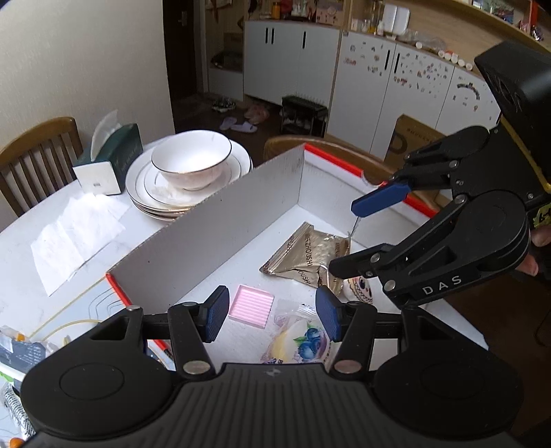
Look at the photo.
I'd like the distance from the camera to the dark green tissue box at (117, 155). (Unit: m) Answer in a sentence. The distance between the lens and the dark green tissue box at (117, 155) is 0.380 m.
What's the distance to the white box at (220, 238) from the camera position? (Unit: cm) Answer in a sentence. Seen from the camera, the white box at (220, 238) lies at a depth of 29.0 cm.
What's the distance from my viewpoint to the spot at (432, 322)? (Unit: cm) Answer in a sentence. Measured from the camera, the spot at (432, 322) is 7.7 cm away.
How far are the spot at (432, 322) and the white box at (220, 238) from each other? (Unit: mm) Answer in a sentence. The white box at (220, 238) lies at a distance from the spot at (432, 322) of about 244 mm.
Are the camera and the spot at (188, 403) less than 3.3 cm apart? no
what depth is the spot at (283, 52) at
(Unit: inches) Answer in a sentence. Relative to the camera, the spot at (283, 52) sits at a depth of 70.6 in.
